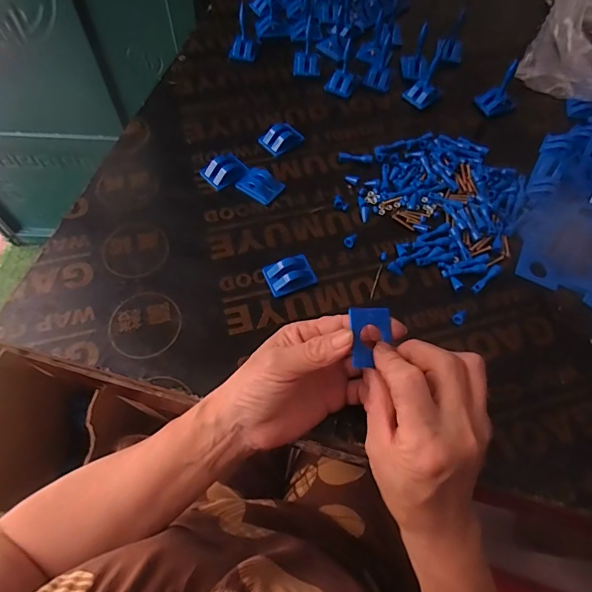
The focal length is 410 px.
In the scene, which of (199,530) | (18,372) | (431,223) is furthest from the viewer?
(18,372)

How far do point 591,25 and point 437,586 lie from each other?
707mm

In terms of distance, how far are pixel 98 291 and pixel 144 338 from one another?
0.066m

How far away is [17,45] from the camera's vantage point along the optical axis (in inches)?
31.60

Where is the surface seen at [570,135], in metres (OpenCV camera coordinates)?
(0.331, -0.194, 0.499)

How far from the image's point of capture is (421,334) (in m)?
0.379

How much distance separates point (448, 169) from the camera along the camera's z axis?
18.21 inches

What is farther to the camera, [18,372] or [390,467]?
[18,372]

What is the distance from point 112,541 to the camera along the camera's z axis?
305 millimetres

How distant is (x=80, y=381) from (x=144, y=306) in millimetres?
544

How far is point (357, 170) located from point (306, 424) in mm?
288

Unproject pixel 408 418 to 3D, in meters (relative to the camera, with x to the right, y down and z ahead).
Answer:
(0.066, 0.072, 0.242)

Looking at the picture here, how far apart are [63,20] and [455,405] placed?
926mm

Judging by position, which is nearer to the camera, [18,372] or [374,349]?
[374,349]

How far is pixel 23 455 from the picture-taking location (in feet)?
2.444

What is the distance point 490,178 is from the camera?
0.454 m

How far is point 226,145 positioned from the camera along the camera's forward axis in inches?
18.64

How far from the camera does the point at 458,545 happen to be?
26.5 centimetres

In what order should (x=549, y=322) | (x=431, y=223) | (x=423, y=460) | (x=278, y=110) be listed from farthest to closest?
(x=278, y=110)
(x=431, y=223)
(x=549, y=322)
(x=423, y=460)

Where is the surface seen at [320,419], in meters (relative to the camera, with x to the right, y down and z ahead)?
(0.019, 0.096, 0.322)

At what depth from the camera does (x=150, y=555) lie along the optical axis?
0.862 feet

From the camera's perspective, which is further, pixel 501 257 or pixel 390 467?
pixel 501 257

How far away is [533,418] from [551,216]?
0.727ft
